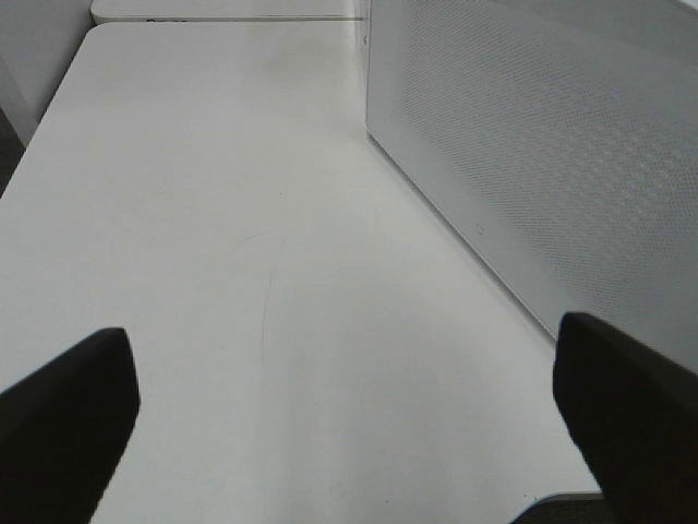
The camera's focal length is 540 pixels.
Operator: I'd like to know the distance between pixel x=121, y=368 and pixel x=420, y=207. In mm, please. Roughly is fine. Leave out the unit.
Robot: 397
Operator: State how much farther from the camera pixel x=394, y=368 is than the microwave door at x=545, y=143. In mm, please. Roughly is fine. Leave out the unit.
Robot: 53
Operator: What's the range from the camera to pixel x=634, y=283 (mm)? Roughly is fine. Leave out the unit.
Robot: 309
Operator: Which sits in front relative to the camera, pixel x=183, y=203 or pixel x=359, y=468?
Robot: pixel x=359, y=468
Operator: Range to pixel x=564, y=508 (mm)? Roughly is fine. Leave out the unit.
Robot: 329
